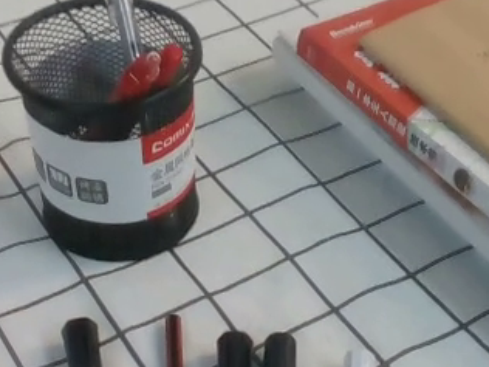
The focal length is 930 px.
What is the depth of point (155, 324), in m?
0.444
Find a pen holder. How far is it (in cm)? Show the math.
Location: (115, 161)
Edges: (30, 129), (194, 129)
Span in the image = 194 - 30 = 164 px
True span ~ 7.5 cm
Depth = focal length * true span / span in the image = 930 * 7.5 / 164 = 42.5 cm
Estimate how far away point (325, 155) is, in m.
0.530
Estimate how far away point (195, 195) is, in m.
0.489
